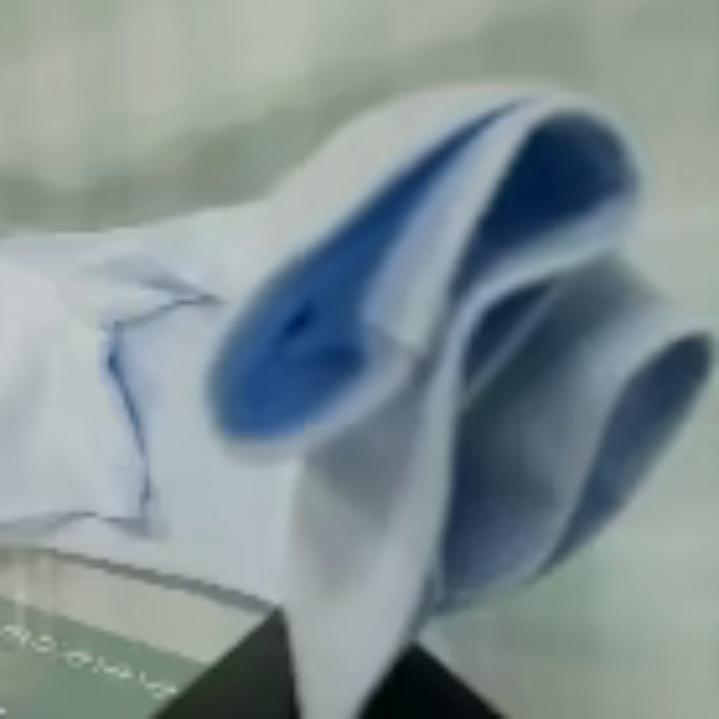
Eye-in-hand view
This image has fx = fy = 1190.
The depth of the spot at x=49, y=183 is 55.5 centimeters.
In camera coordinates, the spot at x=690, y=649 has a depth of 34.3 centimeters.
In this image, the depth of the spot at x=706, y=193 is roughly 32.7 centimeters.
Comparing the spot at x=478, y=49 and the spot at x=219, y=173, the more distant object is the spot at x=219, y=173.
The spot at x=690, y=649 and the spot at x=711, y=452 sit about 5.9 centimeters from each other.
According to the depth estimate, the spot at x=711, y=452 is 33.3 centimeters from the camera.
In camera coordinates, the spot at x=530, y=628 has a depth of 38.3 centimeters.
